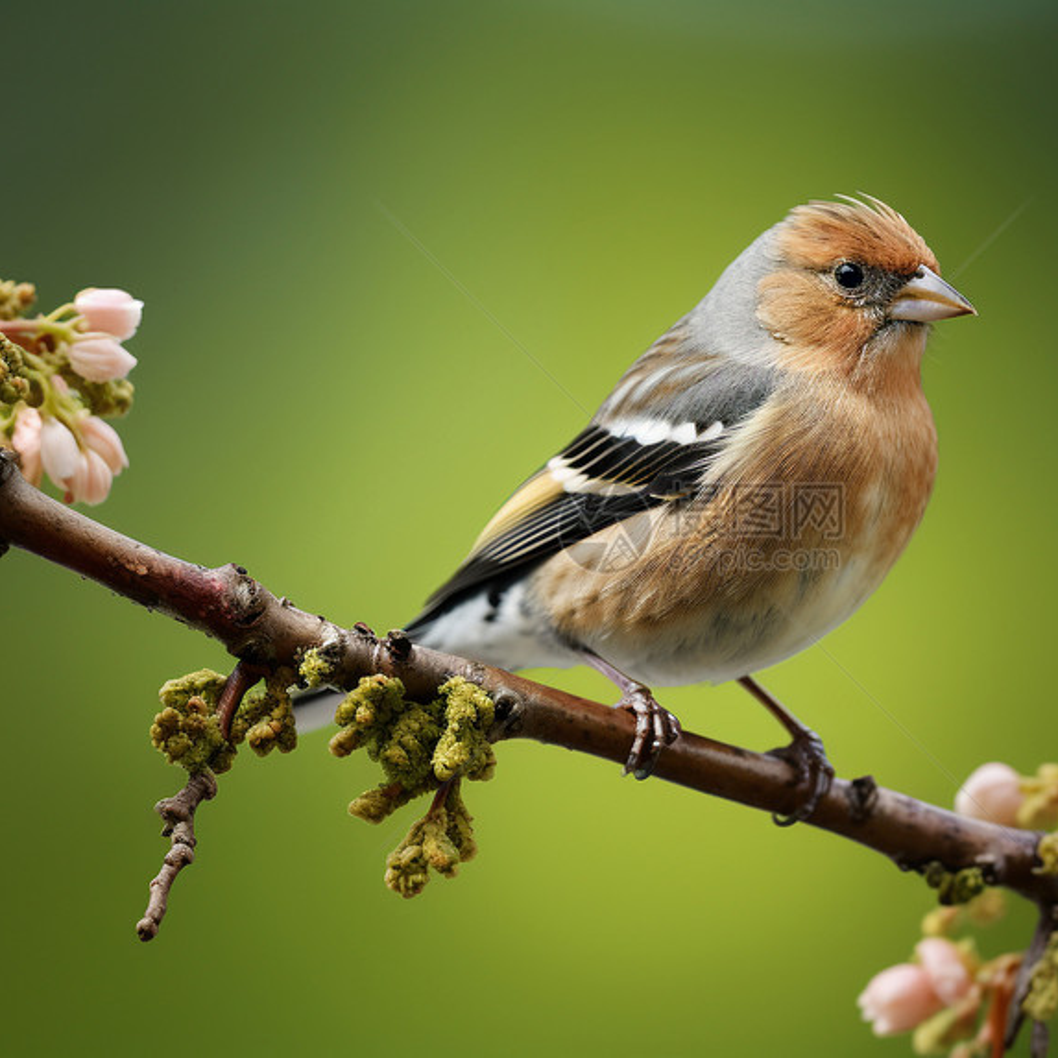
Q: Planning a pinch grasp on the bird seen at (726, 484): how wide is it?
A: Around 4.8 cm
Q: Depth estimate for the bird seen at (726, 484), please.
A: Around 30.0 cm
